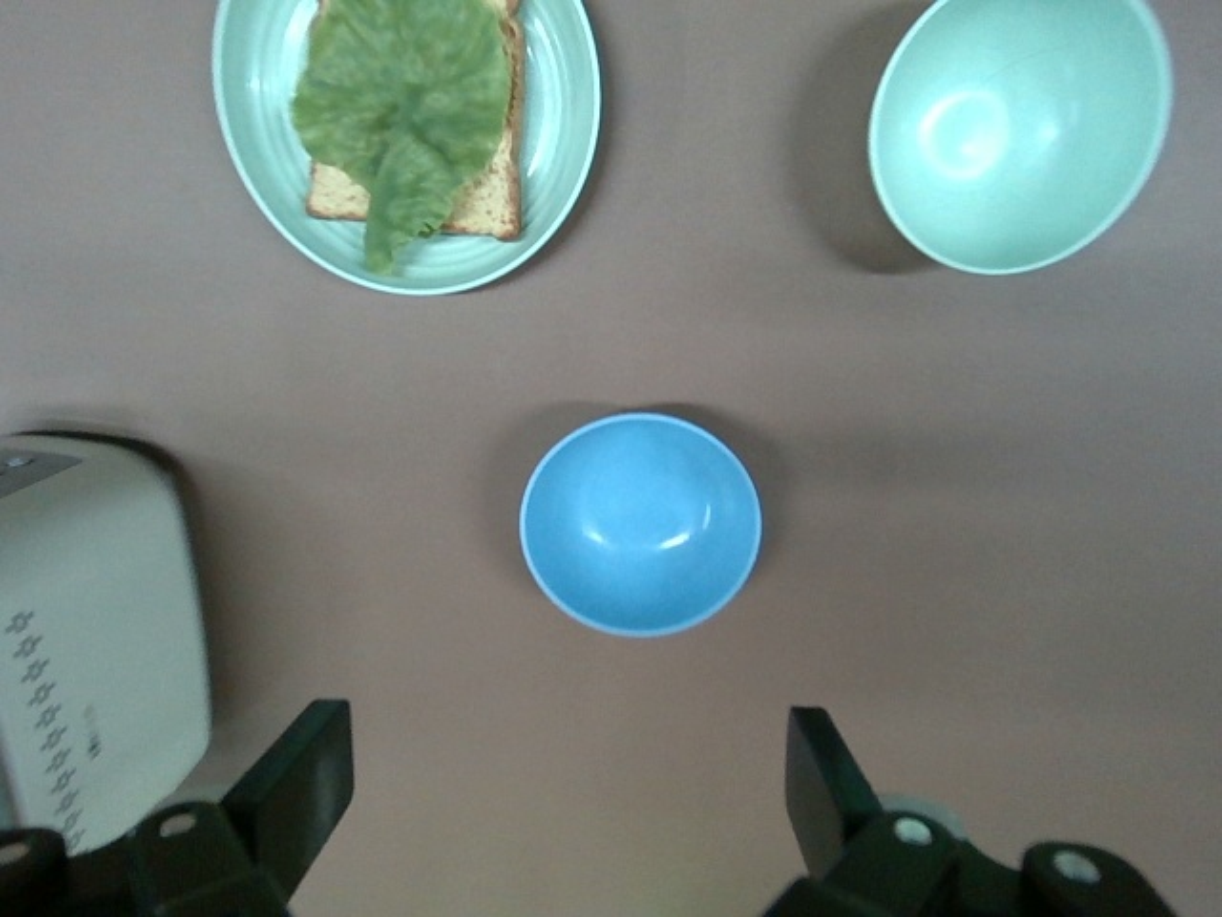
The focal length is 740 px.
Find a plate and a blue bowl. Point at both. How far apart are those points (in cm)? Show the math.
Plate: at (260, 37), depth ≈ 38.0 cm
Blue bowl: at (638, 526), depth ≈ 46.4 cm
Offset in the image plane ≈ 32.7 cm
Depth offset = 46.4 - 38.0 = 8.4 cm
Distance = √(offset in the image plane² + depth offset²) = √(32.7² + 8.4²) = 33.8 cm
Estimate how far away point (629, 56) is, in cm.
38.8
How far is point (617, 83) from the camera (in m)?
0.393
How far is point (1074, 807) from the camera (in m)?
0.527
